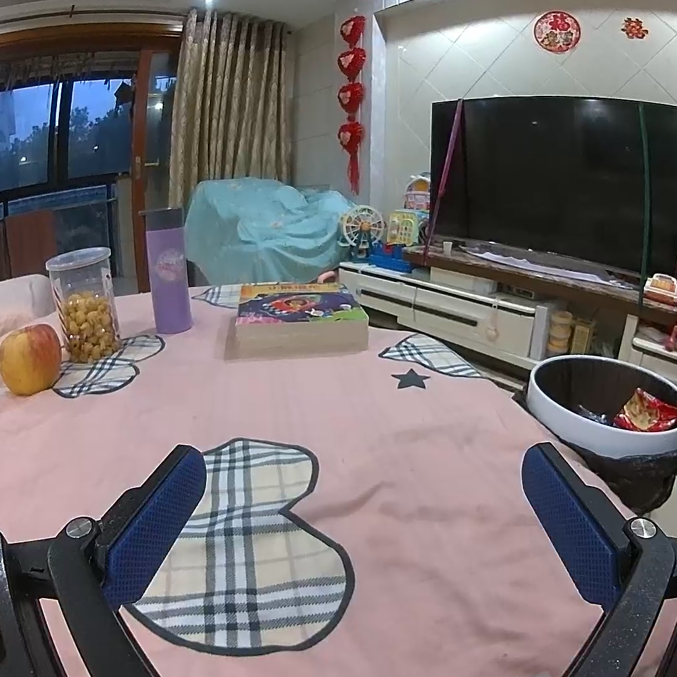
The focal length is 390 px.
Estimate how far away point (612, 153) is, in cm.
111.1
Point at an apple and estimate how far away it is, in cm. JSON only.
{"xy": [29, 357], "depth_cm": 32.4}
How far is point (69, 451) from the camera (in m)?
0.265
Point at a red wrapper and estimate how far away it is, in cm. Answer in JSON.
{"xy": [645, 414], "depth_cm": 33.7}
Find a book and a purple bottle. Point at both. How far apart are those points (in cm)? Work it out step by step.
Book: pixel (279, 318), depth ~ 50.2 cm
Purple bottle: pixel (165, 225), depth ~ 50.6 cm
Gap in the image plane ~ 23.1 cm
Depth gap = 50.6 - 50.2 = 0.4 cm
Distance = sqrt(gap in the image plane**2 + depth gap**2) = sqrt(23.1**2 + 0.4**2) = 23.1 cm
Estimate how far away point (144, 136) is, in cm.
216.0
